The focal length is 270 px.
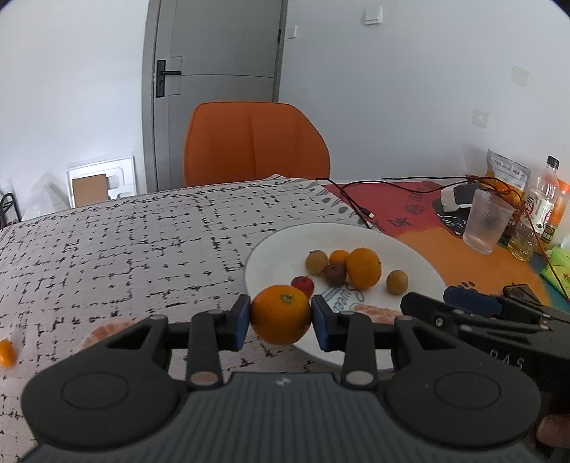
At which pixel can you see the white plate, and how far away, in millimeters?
[271, 249], 281 millimeters

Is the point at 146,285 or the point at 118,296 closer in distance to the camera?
the point at 118,296

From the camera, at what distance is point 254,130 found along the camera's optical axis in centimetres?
77.8

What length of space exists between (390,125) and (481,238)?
67.4 centimetres

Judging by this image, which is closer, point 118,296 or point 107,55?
point 118,296

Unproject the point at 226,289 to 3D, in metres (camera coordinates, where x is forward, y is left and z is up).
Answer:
(0.267, 0.059, -0.053)

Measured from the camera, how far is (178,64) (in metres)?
1.234

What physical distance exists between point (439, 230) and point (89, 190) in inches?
68.36

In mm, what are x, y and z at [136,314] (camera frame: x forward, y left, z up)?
(221, 142, -74)

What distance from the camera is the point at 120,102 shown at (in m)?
1.196

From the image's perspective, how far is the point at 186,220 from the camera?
0.376 meters

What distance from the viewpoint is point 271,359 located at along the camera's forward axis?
20.1 centimetres

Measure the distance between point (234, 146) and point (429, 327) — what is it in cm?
74.2

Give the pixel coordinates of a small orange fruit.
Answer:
(6,353)

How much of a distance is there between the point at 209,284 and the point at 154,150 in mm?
1500

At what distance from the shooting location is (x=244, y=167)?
769 millimetres

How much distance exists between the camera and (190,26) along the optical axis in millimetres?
1126

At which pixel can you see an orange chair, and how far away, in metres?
(255, 142), 0.788 metres

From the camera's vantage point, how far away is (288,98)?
1.524 metres
